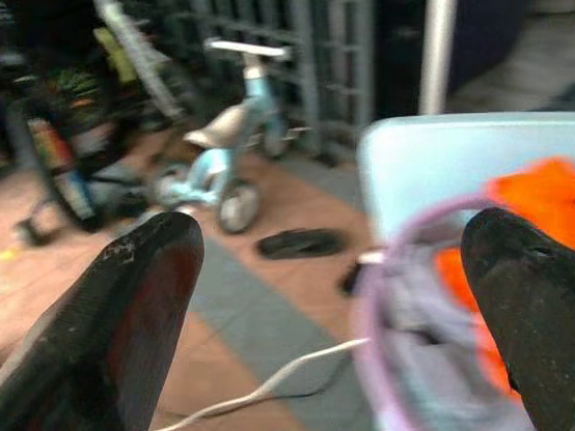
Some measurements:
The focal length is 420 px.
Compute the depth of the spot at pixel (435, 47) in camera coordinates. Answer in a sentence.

The camera is 109.4 centimetres from the spot at pixel (435, 47).

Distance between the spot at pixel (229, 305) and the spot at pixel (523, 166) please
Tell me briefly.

Approximately 80.0 centimetres.

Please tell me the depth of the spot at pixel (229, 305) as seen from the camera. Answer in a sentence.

I'd say 106.4 centimetres.

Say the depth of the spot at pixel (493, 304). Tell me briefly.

8.7 centimetres from the camera.

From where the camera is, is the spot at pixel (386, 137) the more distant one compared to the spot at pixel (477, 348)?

Yep

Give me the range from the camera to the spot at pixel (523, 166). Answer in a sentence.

Its depth is about 42.1 centimetres.

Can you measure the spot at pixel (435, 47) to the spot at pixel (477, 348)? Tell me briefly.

Straight line: 101.3 centimetres.

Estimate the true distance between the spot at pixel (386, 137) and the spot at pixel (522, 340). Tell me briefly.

About 39.3 centimetres apart.

